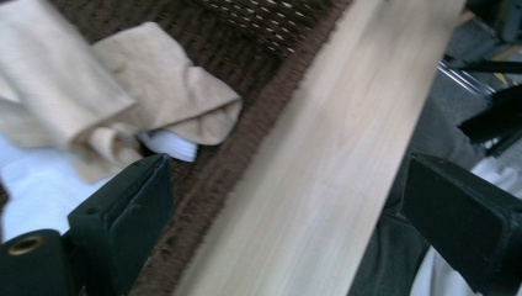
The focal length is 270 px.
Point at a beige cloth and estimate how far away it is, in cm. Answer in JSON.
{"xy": [85, 95], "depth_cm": 15.4}
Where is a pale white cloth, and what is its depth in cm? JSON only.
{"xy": [440, 281], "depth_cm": 31.7}
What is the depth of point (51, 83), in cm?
14.4
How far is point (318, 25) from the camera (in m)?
0.17
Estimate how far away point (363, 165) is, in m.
0.28
